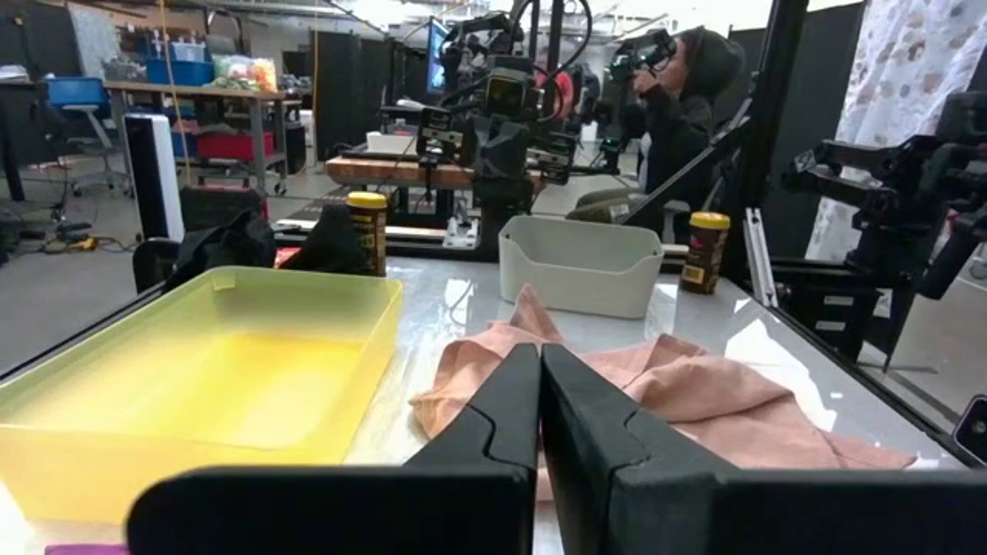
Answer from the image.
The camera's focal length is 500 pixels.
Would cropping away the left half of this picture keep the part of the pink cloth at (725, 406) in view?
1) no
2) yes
2
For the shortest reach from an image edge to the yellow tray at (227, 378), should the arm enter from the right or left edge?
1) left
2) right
1
